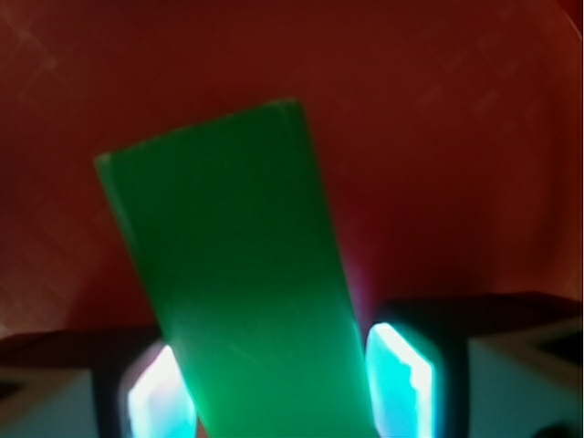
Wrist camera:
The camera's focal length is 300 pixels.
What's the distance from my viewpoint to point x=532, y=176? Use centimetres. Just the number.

6.3

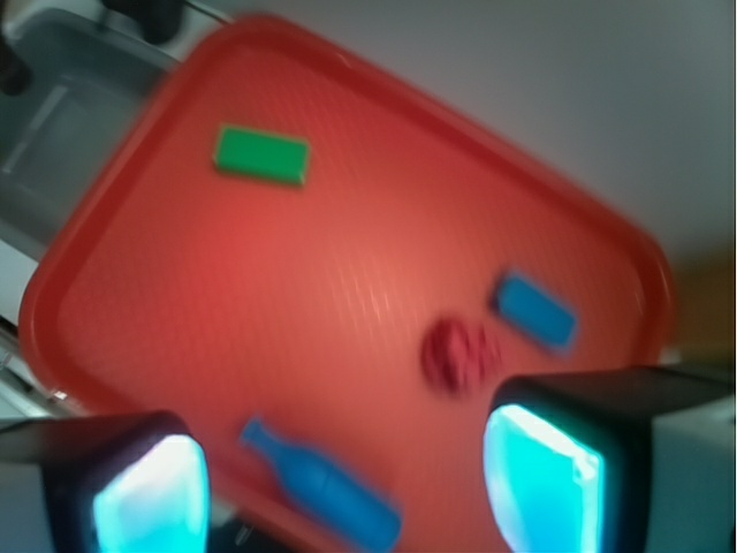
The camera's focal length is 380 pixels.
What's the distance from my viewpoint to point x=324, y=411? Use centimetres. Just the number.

24.3

